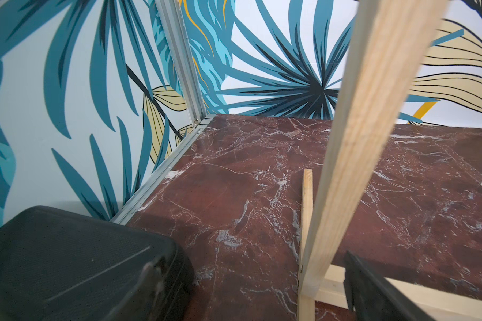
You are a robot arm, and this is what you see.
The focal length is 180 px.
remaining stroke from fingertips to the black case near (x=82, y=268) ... 2.5 cm
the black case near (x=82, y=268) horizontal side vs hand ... left
